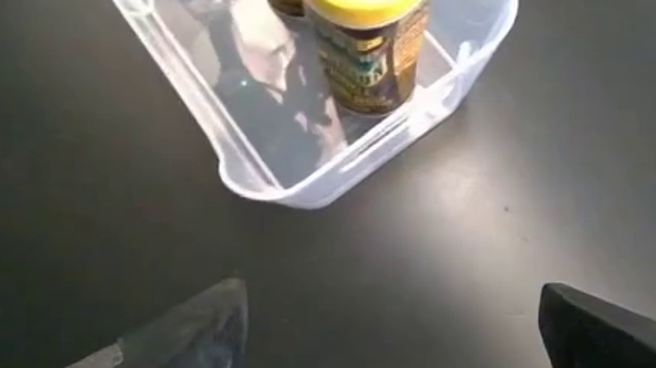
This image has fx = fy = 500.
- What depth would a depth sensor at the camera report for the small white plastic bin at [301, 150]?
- 27.5 cm
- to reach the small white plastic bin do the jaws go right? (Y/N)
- N
